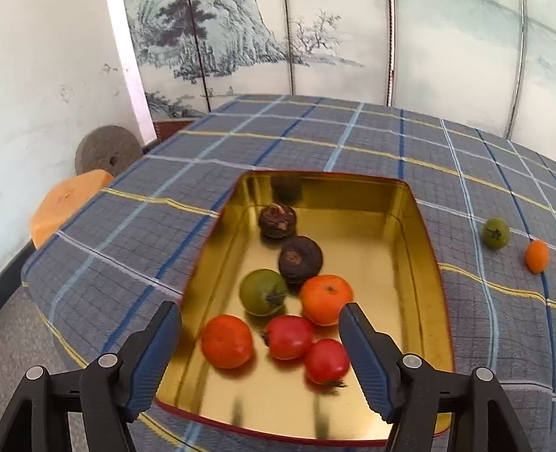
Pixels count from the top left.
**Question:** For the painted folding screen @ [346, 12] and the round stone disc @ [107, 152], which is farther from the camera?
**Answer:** the round stone disc

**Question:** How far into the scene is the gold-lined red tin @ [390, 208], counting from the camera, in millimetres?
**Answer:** about 279 millimetres

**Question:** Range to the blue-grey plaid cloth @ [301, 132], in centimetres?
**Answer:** about 47.3 centimetres

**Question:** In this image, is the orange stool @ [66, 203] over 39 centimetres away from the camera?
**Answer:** yes

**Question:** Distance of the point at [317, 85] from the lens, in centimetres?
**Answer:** about 105.2 centimetres

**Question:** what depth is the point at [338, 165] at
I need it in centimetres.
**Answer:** about 37.6 centimetres

